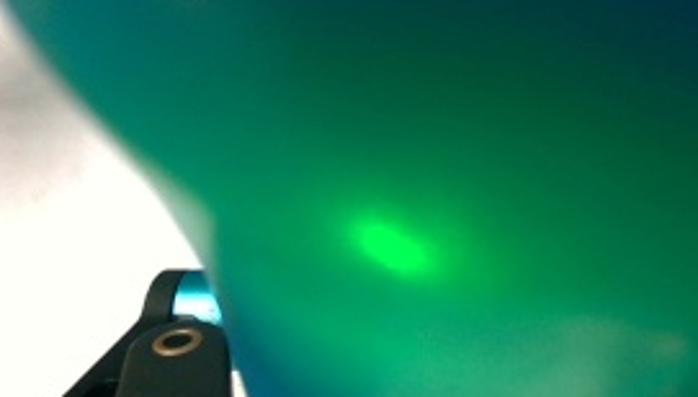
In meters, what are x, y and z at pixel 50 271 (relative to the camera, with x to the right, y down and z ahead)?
(-0.128, 0.032, 0.247)

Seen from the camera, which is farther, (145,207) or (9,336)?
(145,207)

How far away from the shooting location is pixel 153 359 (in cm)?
7.0

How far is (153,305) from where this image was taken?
89 mm

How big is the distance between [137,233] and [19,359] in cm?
6.7

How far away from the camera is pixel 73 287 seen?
0.24 m

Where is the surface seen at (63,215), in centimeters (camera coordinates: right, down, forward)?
(-13.4, 0.8, 27.1)

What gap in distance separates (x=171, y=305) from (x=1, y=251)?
0.701 ft

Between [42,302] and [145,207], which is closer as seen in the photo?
[42,302]

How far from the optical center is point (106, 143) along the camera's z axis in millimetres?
303

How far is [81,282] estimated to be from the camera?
241 millimetres

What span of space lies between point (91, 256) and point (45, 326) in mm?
35

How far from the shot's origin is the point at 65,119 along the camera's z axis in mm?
324

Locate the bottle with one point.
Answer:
(511, 158)

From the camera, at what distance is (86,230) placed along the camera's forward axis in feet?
0.86

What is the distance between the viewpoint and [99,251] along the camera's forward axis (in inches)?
9.88

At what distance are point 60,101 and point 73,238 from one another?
116 mm
